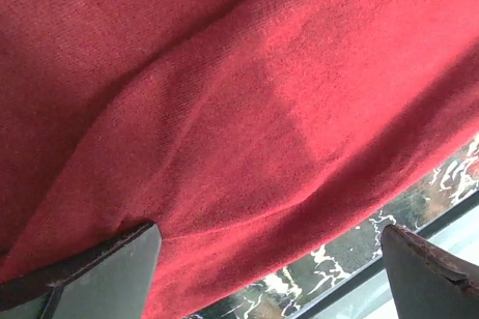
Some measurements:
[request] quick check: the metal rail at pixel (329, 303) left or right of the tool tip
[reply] right
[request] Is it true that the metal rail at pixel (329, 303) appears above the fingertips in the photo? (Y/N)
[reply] N
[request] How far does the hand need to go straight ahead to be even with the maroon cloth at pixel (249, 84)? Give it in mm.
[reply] about 20 millimetres
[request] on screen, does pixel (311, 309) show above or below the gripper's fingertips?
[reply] below
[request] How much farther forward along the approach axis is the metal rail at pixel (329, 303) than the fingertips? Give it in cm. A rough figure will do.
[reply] about 7 centimetres
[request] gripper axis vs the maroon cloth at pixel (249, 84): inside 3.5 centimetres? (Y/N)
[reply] N
